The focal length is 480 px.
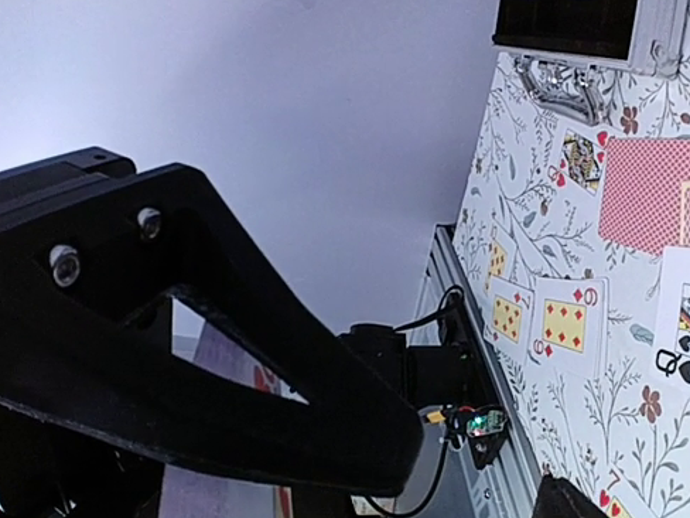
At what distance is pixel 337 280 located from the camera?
67.9 centimetres

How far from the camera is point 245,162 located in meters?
0.565

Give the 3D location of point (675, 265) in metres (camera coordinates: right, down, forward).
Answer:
(0.148, 0.003, 0.181)

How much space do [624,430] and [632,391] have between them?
0.082 ft

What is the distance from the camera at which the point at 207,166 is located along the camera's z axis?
0.563 m

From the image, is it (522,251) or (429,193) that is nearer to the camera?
(522,251)

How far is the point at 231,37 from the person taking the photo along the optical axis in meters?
0.475

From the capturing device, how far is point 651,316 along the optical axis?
0.221 metres

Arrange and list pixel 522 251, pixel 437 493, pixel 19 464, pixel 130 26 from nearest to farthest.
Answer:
1. pixel 19 464
2. pixel 522 251
3. pixel 130 26
4. pixel 437 493

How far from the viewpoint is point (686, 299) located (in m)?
0.172

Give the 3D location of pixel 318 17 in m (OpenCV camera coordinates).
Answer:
(-0.031, -0.257, 0.472)

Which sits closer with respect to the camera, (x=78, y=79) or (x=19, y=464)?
(x=19, y=464)

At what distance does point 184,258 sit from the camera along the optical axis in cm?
9.7

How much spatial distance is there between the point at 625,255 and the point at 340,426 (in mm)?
244

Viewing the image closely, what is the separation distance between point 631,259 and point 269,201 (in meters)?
0.446

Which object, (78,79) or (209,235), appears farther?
(78,79)

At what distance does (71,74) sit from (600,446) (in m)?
0.620

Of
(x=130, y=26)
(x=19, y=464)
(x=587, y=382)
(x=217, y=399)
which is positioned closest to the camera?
(x=217, y=399)

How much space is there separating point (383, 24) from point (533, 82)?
0.219 metres

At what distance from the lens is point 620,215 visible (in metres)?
0.254

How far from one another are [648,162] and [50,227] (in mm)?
270

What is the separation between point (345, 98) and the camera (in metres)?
0.529

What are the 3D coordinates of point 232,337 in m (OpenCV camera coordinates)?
(-0.022, 0.015, 0.092)
